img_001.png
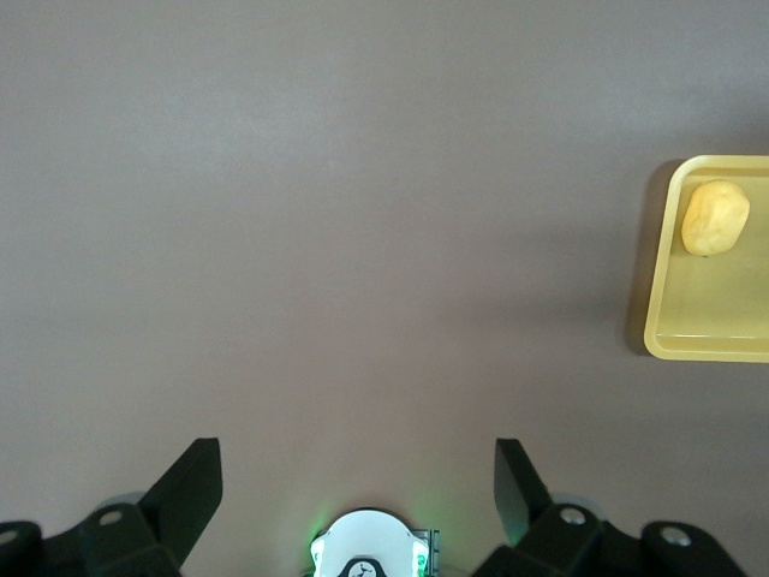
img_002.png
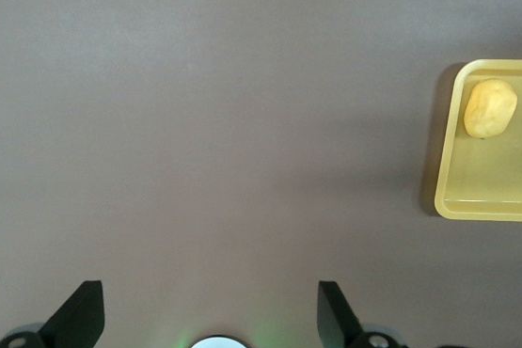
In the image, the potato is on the right.
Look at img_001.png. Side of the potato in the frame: right.
